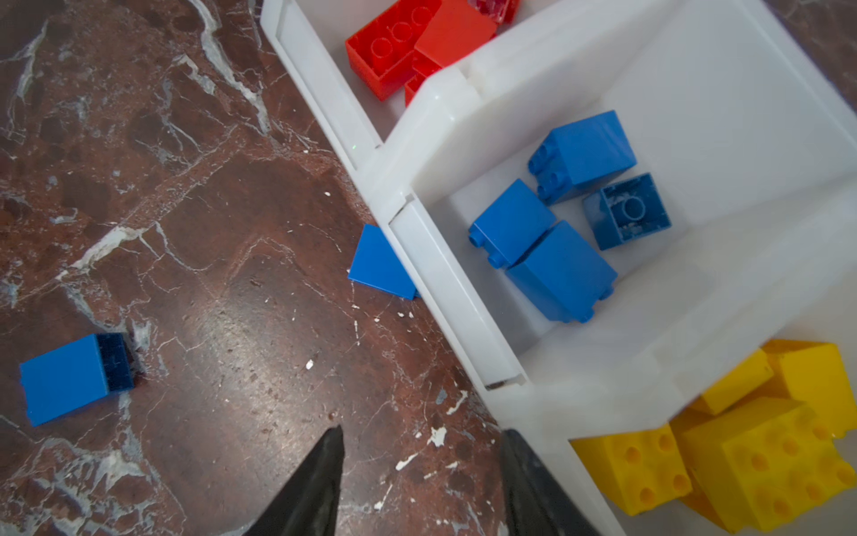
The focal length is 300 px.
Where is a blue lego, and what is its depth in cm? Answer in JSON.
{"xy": [584, 153], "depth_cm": 16.4}
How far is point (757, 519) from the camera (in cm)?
12.0
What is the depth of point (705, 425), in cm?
14.4
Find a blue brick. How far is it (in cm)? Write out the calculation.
Position in the image: (516, 220)
Endpoints: (486, 250), (538, 198)
Size in pixels = sqrt((538 - 486)^2 + (250 - 198)^2) = 74 px
Physical size ≈ 4.2 cm
Distance from the camera = focal length * physical size / size in pixels = 300 * 4.2 / 74 = 17.0 cm
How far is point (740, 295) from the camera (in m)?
0.108
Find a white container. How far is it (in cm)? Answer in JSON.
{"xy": [739, 125], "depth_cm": 14.7}
